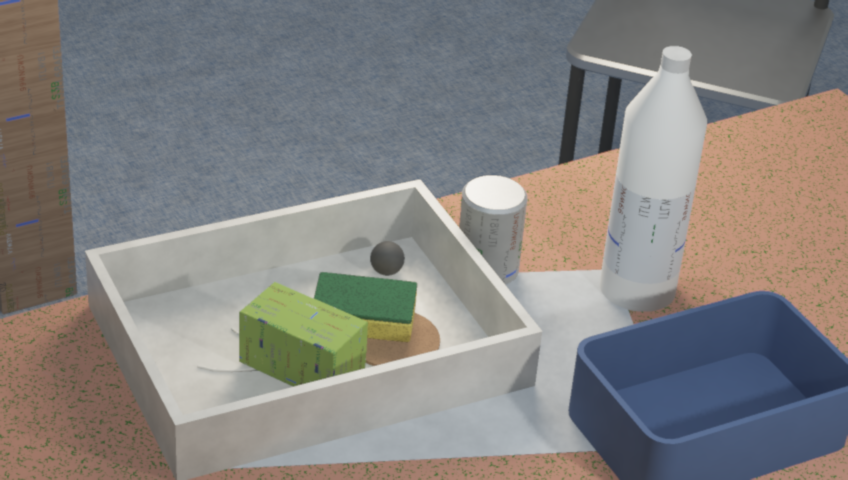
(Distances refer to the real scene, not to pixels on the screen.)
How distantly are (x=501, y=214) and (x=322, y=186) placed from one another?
1.705 meters

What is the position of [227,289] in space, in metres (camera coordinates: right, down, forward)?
(-0.221, 0.056, 1.972)

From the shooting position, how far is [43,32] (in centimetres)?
293.6

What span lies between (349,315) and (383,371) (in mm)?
95

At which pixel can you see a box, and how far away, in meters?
(299, 337), 1.797 meters

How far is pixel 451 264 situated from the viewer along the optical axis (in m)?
1.984

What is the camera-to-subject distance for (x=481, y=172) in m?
3.701

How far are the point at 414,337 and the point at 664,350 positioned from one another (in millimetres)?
271

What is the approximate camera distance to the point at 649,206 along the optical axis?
6.258 feet

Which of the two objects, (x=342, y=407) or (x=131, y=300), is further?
(x=131, y=300)

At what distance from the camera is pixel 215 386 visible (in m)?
1.837

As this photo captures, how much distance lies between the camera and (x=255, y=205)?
355.2 centimetres

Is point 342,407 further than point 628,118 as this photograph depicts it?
No

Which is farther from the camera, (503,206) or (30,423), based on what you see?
(503,206)

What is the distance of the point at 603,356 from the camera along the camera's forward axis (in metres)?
1.830

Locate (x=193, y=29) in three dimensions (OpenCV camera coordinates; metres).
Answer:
(-0.540, -0.493, 4.117)

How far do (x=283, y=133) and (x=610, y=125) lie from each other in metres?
0.699

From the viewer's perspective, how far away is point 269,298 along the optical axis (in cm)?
184.6

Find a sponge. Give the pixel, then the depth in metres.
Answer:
[372,302], 1.911 metres
